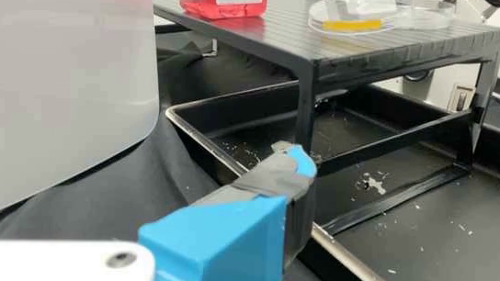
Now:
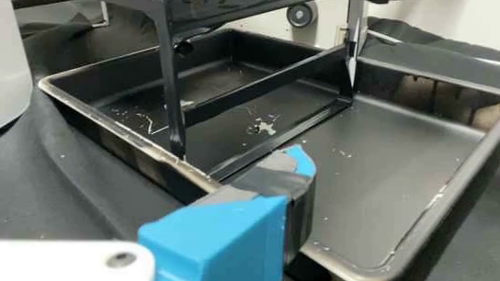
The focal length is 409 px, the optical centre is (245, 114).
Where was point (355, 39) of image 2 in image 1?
[483, 105]
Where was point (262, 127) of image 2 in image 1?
[371, 183]
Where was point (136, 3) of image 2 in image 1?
[282, 60]
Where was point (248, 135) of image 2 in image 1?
[357, 190]
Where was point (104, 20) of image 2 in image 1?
[213, 50]
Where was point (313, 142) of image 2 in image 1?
[427, 210]
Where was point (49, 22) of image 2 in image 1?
[165, 48]
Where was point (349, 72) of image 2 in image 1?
[472, 138]
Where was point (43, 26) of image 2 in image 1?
[164, 53]
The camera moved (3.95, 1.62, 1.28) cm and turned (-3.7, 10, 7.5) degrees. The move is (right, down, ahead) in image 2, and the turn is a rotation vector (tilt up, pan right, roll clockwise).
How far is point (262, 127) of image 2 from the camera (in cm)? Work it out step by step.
Match in image 1: (371, 183)
Lens distortion: small
With the camera's turn undone = (371, 183) rotated by (3.7, -10, -7.5) degrees = (301, 142)
Disparity in x = 301 − 262 = 39 px
Pixels from centre = 301 − 245 = 56 px
Depth = (focal length × move right − pixels from centre × move ahead) / disparity = (409 × 3.95 − 56 × 1.28) / 39 = (1615.55 − 71.68) / 39 = 1543.87 / 39 = 39.6 cm
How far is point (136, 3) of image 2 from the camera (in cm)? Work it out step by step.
Match in image 1: (282, 60)
Lens distortion: small
With the camera's turn undone = (282, 60) rotated by (3.7, -10, -7.5) degrees = (201, 33)
Disparity in x = 201 − 136 = 65 px
Pixels from centre = 201 − 245 = -44 px
Depth = (focal length × move right − pixels from centre × move ahead) / disparity = (409 × 3.95 − (-44) × 1.28) / 65 = (1615.55 − (-56.32)) / 65 = 1671.87 / 65 = 25.7 cm
